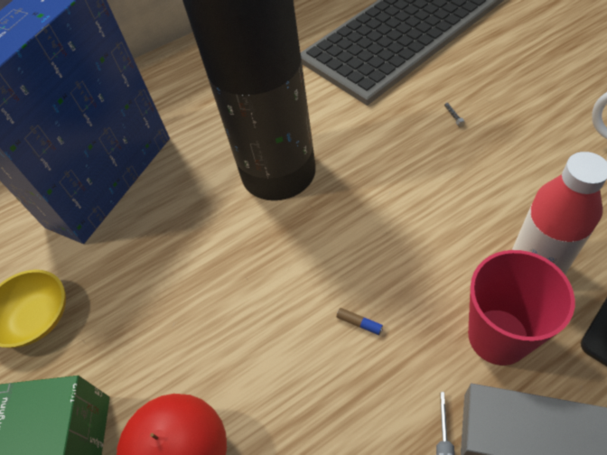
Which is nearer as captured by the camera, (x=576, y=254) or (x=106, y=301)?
(x=576, y=254)

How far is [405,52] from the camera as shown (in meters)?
0.677

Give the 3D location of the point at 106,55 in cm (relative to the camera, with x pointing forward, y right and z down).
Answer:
(52.3, -19.3, -16.9)

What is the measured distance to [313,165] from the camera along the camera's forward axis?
589 millimetres

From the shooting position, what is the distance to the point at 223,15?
395 millimetres

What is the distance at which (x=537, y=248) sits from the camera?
1.444 ft

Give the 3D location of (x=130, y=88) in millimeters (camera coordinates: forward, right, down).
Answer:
(567, -184, -149)

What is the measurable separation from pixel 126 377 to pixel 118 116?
0.270 m

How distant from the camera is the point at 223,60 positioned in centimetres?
43.2

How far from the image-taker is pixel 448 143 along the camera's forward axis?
0.606m

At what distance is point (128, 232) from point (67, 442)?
240mm

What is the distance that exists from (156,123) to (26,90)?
0.179m

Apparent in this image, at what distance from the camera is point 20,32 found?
452 mm

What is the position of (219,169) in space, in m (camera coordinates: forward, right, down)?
(0.621, -0.098, -0.069)

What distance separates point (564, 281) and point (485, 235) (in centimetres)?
13.7

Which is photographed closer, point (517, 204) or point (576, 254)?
point (576, 254)

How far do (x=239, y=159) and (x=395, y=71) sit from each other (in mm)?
252

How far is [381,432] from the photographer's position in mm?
438

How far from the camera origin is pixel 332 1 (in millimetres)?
784

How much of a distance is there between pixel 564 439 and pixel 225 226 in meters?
0.375
